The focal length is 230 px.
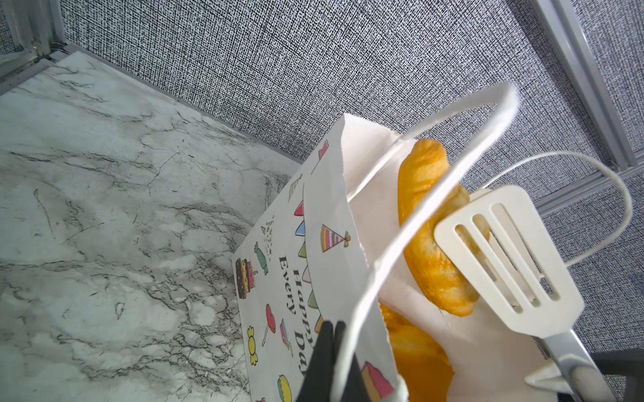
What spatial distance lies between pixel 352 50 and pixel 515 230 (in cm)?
38.4

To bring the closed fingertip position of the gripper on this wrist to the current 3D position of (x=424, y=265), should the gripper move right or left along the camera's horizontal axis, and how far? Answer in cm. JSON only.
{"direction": "right", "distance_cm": 7.2}

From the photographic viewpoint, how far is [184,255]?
11.57 inches

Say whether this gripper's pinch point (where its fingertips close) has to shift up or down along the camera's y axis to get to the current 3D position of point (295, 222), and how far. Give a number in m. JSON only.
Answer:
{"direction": "up", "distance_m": 0.039}

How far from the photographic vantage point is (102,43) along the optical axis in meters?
0.372

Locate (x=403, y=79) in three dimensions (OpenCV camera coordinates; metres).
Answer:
(0.150, -0.232, 0.443)

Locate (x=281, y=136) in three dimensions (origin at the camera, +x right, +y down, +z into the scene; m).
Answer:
(-0.106, -0.149, 0.520)

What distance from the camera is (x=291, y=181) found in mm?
186

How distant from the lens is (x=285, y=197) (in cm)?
19.1

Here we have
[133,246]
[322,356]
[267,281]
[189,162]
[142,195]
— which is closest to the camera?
[322,356]

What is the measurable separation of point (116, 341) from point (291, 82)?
1.438 feet

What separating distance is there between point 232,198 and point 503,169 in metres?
0.704

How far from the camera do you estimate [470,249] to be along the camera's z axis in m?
0.156

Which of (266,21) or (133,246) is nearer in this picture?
(133,246)

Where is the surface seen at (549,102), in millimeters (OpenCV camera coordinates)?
(485, -212, 489)

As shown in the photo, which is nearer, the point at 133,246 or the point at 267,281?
the point at 267,281

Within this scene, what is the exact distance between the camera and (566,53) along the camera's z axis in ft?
1.271

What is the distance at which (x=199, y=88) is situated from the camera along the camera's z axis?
1.429 feet

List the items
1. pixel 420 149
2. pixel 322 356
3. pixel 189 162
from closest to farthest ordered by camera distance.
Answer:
1. pixel 322 356
2. pixel 420 149
3. pixel 189 162

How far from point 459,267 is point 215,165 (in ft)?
1.267

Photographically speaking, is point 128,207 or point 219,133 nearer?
point 128,207

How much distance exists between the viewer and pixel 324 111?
482mm

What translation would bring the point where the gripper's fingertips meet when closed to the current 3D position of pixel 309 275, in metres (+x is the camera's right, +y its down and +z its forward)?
(-0.011, -0.008, 0.051)

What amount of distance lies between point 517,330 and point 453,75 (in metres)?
0.449

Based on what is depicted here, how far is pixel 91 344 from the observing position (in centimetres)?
21.2

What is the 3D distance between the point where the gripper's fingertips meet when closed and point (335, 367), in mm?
26

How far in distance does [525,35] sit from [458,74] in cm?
11.2
